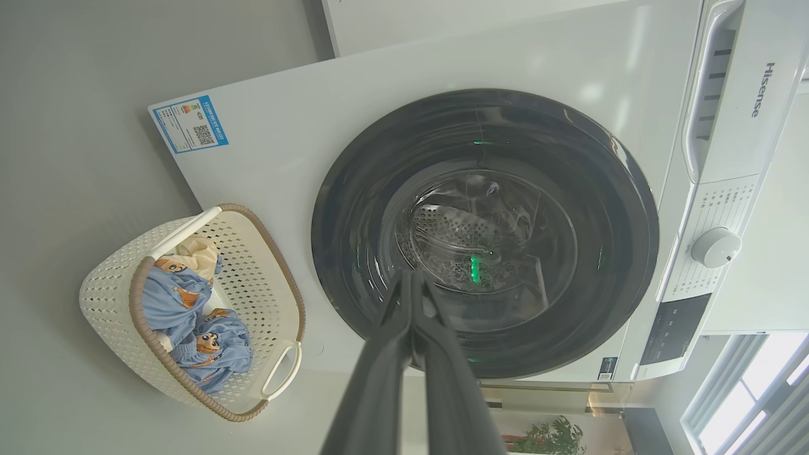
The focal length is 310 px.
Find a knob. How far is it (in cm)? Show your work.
Location: (715, 246)
Edges: (701, 264), (728, 230)
Apparent span = sqrt((728 - 701)**2 + (264 - 230)**2) = 43 px
True span ~ 5.2 cm
Depth = focal length * true span / apparent span = 310 * 5.2 / 43 = 37.5 cm
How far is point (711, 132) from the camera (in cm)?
33.7
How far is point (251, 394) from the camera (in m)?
0.49
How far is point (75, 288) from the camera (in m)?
0.37
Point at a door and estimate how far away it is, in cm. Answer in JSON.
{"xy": [486, 234], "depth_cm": 50.6}
